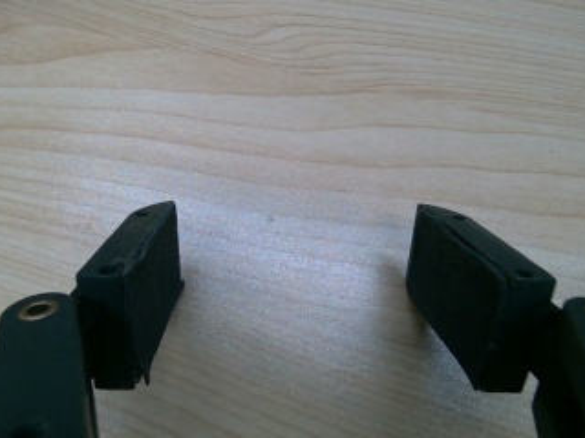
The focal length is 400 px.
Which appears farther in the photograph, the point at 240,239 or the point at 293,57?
the point at 293,57

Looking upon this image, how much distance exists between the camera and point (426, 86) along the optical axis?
14.6cm

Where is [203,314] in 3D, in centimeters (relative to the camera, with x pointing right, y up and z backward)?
(-2.3, -2.4, -10.0)

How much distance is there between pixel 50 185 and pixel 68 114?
0.096ft

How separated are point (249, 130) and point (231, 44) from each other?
4.4 centimetres

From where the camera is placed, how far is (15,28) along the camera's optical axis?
14.9cm

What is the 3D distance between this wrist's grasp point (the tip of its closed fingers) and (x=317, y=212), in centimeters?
1.2

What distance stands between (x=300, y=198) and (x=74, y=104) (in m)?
0.086

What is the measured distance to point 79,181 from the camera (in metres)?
0.117

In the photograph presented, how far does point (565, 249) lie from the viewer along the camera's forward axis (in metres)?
0.117

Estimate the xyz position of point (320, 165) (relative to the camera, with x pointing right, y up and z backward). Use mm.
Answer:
(9, 17, -126)

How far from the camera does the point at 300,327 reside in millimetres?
101

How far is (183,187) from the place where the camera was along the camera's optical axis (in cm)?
11.8

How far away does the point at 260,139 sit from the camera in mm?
129

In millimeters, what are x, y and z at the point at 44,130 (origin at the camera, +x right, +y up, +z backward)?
(-82, 29, -125)

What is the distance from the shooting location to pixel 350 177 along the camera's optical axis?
0.408ft

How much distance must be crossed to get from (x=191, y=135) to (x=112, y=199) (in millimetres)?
33

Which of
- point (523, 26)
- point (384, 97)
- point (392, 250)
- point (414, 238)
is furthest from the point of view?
point (523, 26)

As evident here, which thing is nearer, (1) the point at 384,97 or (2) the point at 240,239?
(2) the point at 240,239

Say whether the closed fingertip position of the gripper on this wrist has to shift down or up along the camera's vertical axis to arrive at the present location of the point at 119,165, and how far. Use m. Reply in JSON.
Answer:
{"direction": "up", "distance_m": 0.023}

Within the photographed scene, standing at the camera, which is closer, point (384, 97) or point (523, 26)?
point (384, 97)

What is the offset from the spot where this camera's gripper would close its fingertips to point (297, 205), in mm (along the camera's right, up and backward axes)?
(1, 10, -5)

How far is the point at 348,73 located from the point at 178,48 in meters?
0.065

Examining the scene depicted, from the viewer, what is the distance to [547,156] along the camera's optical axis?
13.4 centimetres

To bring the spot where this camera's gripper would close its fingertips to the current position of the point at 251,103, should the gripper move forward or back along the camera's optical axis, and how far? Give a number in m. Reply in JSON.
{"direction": "forward", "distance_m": 0.024}

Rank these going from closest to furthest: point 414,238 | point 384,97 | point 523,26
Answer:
point 414,238, point 384,97, point 523,26

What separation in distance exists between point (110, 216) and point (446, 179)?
10.2 cm
